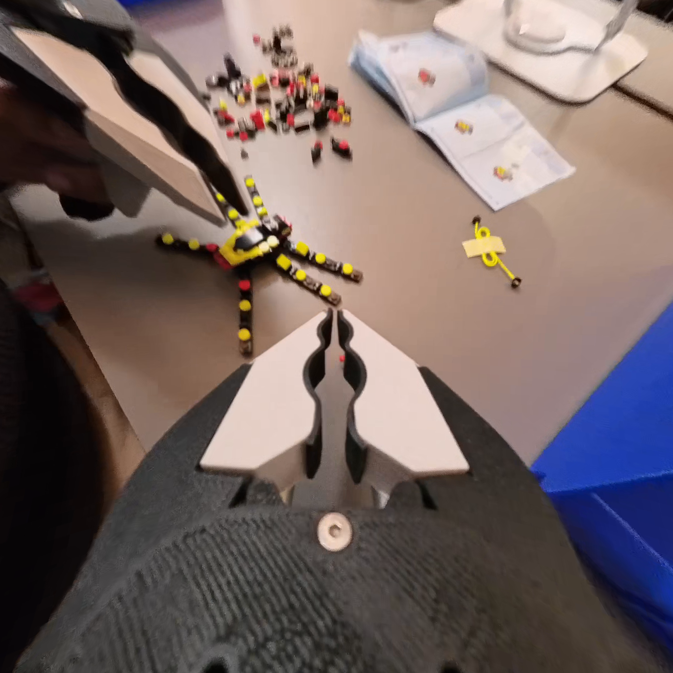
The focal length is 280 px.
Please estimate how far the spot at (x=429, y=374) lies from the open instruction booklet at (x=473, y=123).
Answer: approx 32.2cm
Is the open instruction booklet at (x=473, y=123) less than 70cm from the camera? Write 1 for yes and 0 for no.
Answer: 1
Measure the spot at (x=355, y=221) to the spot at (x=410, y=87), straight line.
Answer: About 17.2cm.
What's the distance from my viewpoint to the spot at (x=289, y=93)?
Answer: The spot at (x=289, y=93) sits about 31.3cm away.
